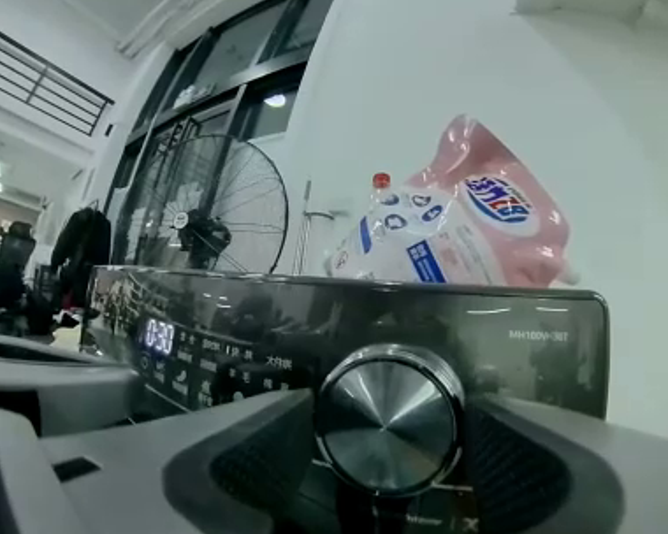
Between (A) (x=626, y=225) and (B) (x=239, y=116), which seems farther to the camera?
(B) (x=239, y=116)

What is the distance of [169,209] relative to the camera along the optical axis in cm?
220.5

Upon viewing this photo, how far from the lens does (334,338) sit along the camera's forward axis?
12.8cm

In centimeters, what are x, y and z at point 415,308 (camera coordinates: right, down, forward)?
(3.7, 1.9, 11.7)

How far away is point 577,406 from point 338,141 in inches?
46.62

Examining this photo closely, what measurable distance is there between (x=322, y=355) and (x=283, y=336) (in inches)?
0.97

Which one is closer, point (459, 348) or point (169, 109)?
point (459, 348)

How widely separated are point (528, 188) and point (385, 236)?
0.137 meters

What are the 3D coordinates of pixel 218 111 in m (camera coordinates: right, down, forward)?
(-1.073, -1.363, 2.164)

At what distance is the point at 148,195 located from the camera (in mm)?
2421

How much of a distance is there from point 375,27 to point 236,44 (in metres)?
2.353

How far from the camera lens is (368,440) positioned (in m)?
0.093

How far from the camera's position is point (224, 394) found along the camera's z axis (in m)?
0.146

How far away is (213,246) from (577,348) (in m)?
1.110

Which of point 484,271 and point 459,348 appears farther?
point 484,271

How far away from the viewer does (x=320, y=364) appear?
12.7cm

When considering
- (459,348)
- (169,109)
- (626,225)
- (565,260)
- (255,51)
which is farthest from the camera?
(169,109)

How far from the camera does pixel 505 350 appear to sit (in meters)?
0.097

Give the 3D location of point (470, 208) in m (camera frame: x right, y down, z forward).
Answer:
(0.119, -0.053, 0.211)

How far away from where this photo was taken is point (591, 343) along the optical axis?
0.266 ft

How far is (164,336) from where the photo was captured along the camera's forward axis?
0.183 metres

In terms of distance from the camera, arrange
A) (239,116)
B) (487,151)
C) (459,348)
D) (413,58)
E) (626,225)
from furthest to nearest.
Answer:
(239,116) → (413,58) → (626,225) → (487,151) → (459,348)

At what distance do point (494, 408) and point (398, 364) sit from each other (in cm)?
3.9
